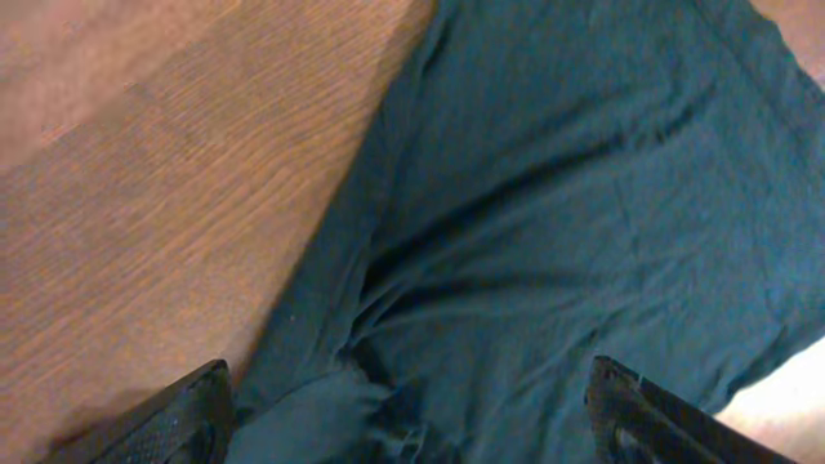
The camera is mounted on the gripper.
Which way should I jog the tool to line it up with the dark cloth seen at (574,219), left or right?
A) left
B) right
B
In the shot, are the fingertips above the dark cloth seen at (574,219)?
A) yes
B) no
B
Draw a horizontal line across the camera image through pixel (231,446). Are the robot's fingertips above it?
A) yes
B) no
A
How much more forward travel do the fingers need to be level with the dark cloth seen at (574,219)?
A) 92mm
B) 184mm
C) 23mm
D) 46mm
B
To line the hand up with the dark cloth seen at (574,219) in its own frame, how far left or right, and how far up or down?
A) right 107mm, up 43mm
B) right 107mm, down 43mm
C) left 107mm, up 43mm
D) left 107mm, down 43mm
B
